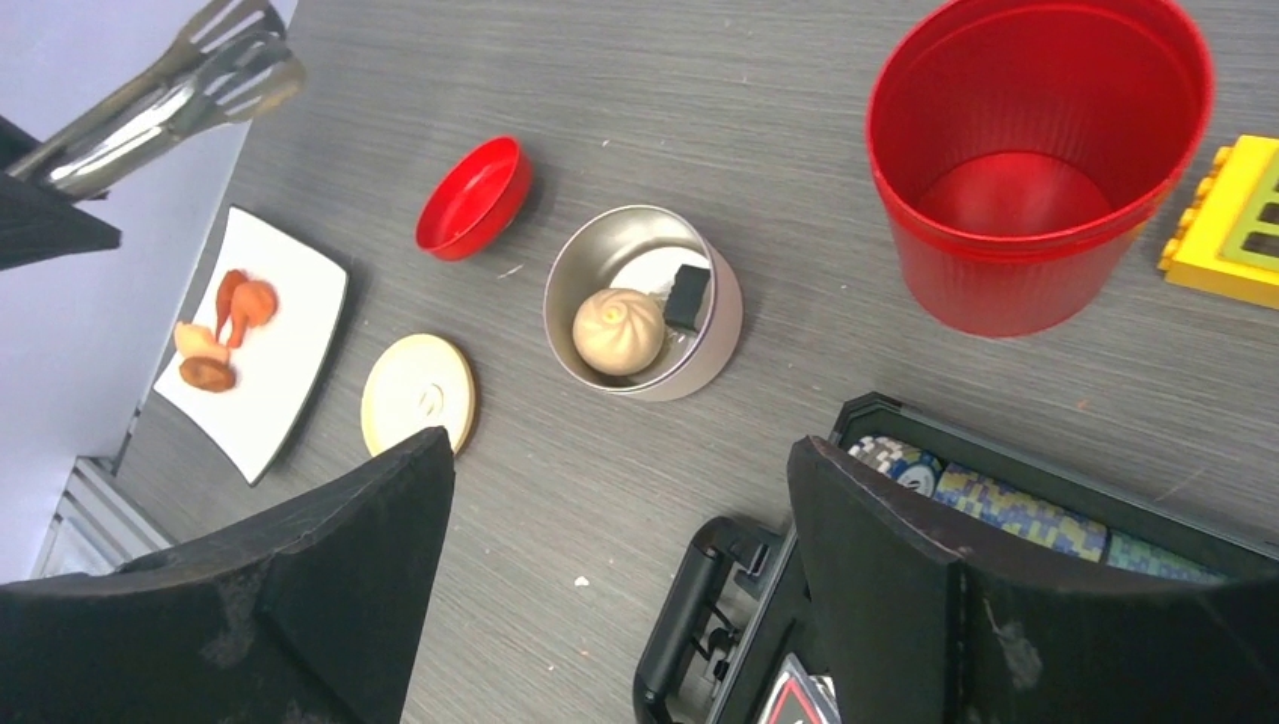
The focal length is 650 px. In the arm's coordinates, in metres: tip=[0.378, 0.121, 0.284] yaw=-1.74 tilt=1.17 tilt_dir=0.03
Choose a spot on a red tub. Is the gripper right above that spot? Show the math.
Red tub: at (1036, 119)
Going straight down, the gripper lands at: (820, 500)
Gap right in the picture ≈ 0.130 m
Gap up in the picture ≈ 0.177 m
Picture right, in the arm's axes = (cos(yaw), sin(yaw)) = (cos(-1.74), sin(-1.74)) = (-0.168, -0.986)
Picture up, in the arm's axes = (-sin(yaw), cos(yaw)) = (0.986, -0.168)
Move = gap right * picture right + gap up * picture up = 0.130 * (-0.168, -0.986) + 0.177 * (0.986, -0.168) = (0.153, -0.158) m
Target = tip + move = (0.378, 0.121) + (0.153, -0.158) = (0.531, -0.037) m
Distance to move = sqrt(0.153^2 + (-0.158)^2) = 0.220 m
Lined up (within 0.02 m)? 0.220 >= 0.02, so no
